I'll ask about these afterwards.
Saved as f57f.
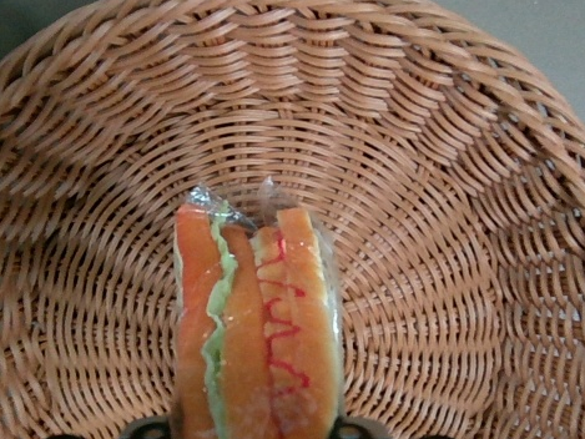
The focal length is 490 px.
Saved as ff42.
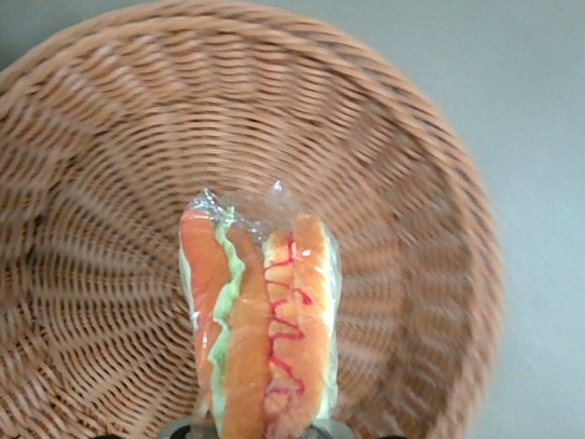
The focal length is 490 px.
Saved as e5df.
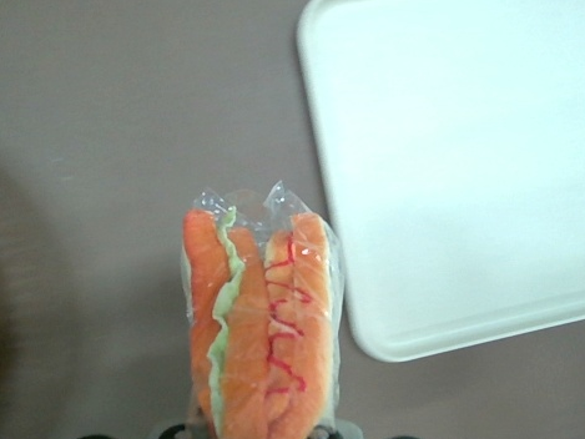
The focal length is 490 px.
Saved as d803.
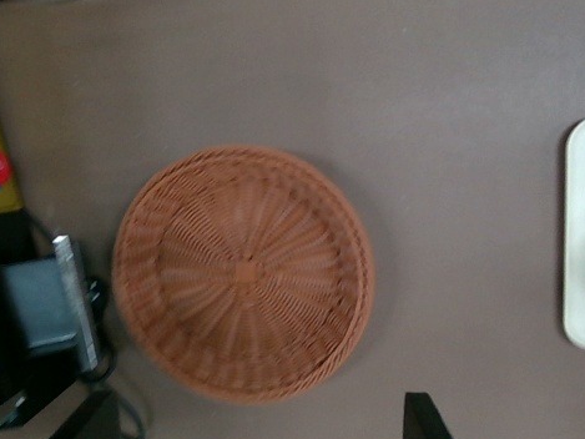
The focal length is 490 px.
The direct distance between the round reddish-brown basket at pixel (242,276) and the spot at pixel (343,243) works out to 13 cm.
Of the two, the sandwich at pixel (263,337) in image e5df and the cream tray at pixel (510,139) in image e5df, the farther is the cream tray.
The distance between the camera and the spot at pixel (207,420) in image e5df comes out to 11 cm.
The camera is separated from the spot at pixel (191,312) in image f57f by 14 cm.
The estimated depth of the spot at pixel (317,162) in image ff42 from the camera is 27 cm.
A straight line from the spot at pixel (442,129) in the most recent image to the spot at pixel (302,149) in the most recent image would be 16 cm long.
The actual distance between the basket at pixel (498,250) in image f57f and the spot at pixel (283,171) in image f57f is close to 10 cm.
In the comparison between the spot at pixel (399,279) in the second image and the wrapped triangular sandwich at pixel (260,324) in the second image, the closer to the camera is the wrapped triangular sandwich at pixel (260,324) in the second image.
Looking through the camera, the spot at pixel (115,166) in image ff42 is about 27 cm away.
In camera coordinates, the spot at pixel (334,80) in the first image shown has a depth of 20 cm.
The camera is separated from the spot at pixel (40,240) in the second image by 28 cm.
